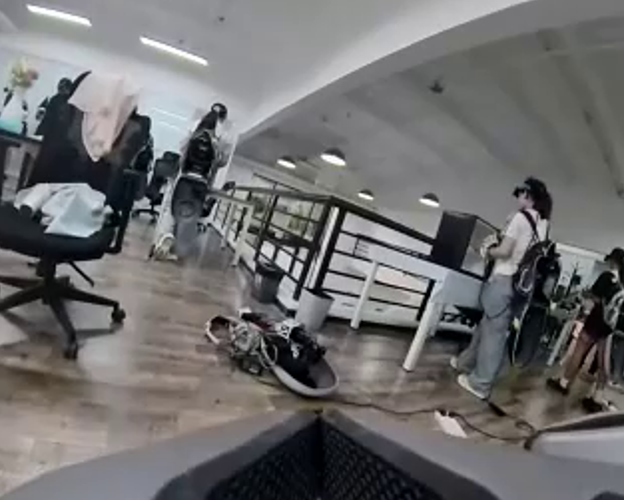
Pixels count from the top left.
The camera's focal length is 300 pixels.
The actual distance between the surface at (50, 343) and the surface at (112, 98) is close to 1.15 meters.
The surface at (136, 323) and the surface at (310, 387) sit about 0.95 meters from each other.
The actual distance between the surface at (182, 250) and the surface at (507, 333) is close to 3.02 meters.
The distance from the camera to the surface at (136, 323) is 1.42 meters.
